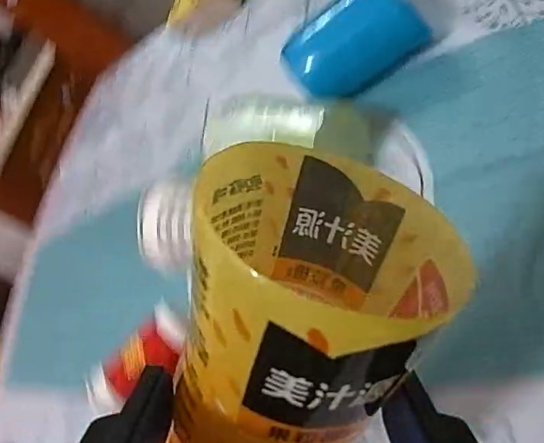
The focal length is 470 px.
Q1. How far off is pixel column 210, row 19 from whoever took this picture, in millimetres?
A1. 579 millimetres

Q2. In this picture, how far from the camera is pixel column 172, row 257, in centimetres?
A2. 31.6 centimetres

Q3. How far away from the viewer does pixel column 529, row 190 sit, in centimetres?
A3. 22.2 centimetres

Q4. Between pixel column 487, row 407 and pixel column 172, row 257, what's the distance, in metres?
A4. 0.221 metres

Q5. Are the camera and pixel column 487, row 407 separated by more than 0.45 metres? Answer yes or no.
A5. no

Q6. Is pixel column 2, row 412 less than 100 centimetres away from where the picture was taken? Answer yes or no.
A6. yes

